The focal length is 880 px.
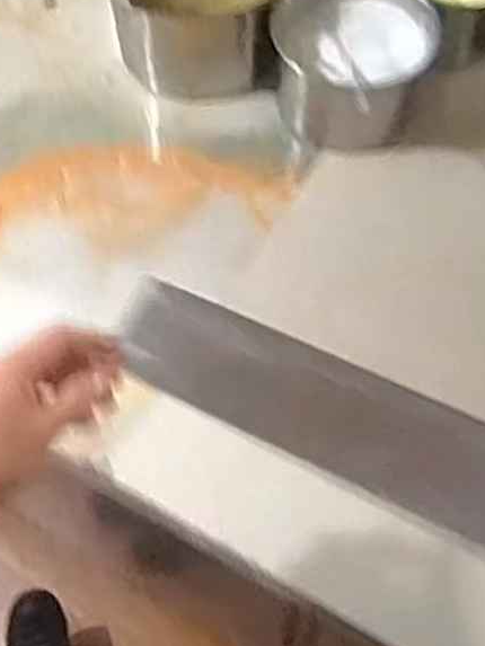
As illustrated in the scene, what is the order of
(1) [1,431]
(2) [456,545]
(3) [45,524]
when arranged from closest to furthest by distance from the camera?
(1) [1,431] → (2) [456,545] → (3) [45,524]

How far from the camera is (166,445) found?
73.7 centimetres

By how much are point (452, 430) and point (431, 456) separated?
0.094 ft

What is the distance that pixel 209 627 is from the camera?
55.77 inches

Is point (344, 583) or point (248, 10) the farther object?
point (248, 10)

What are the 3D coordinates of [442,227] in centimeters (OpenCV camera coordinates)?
(19.7, -9.4, 87.0)

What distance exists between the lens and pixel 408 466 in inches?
28.58

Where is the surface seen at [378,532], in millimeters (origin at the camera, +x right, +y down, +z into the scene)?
(110, 170, 714)

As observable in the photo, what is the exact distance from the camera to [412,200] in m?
0.875

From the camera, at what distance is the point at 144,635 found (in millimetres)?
1441

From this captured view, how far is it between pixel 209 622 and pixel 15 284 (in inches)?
31.92

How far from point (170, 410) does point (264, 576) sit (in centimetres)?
15.8

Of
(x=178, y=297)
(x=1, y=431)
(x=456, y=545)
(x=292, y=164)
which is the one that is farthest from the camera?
(x=292, y=164)

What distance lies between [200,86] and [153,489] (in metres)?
0.452

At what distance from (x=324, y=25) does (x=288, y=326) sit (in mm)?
314

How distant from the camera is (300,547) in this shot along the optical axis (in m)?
0.711

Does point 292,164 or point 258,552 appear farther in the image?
point 292,164

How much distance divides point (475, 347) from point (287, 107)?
315mm

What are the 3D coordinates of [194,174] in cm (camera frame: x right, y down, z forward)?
(-4.8, -14.9, 87.7)

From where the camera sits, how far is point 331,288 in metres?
0.835

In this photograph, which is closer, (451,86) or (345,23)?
(345,23)

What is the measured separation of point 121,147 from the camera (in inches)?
35.45

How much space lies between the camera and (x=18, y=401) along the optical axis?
18.99 inches
